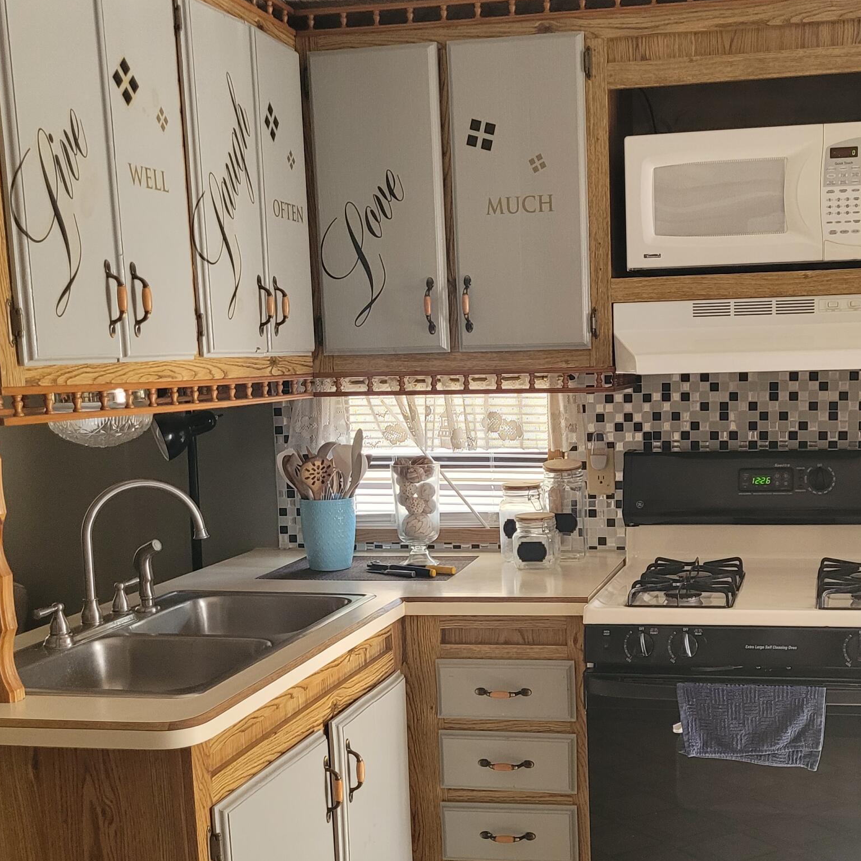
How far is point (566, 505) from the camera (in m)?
3.11
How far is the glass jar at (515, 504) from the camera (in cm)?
317.8
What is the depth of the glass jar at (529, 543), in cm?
307.5
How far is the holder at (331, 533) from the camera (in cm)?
308.7
